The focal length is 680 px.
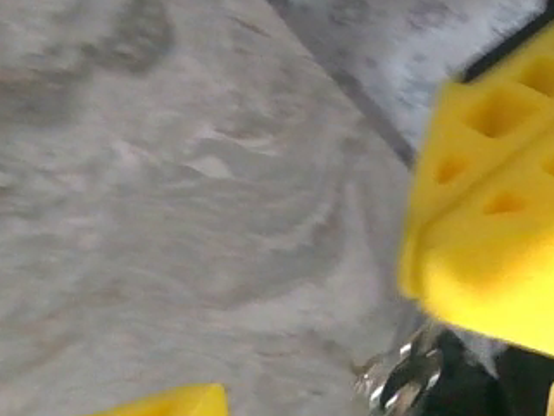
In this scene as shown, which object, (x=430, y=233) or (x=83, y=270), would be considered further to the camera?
(x=83, y=270)

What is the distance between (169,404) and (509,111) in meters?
0.070

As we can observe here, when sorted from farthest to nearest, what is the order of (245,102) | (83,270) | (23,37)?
(245,102) > (23,37) > (83,270)

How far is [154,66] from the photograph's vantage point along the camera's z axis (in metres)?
0.513

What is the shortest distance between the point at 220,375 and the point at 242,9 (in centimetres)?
35.4

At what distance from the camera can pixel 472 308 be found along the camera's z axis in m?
0.100

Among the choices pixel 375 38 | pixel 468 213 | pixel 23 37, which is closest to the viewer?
pixel 468 213

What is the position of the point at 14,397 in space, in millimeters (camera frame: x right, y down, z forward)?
(-120, 87, 339)

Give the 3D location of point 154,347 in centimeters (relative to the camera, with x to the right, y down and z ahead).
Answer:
(-6.7, 7.8, 40.1)

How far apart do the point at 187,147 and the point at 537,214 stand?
1.368 ft

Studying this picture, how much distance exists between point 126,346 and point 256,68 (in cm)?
29.6

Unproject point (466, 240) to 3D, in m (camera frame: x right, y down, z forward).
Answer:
(0.027, 0.005, 0.094)

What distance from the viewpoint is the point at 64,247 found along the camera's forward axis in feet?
1.292

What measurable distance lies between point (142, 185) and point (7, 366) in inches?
5.70

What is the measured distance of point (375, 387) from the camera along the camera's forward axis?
502 mm

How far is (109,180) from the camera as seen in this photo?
43.7 cm

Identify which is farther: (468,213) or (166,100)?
(166,100)

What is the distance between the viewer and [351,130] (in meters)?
0.655

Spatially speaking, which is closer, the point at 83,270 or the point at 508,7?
the point at 83,270

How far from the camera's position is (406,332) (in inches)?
22.12

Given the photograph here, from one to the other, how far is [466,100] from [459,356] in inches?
19.82

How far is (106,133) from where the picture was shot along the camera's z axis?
1.484ft

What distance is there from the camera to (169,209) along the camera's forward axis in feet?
1.499
